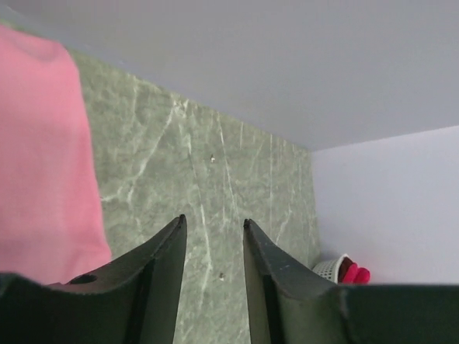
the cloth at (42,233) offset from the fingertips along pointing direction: 3.6 centimeters
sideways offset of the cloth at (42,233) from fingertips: 13.4 centimeters to the left
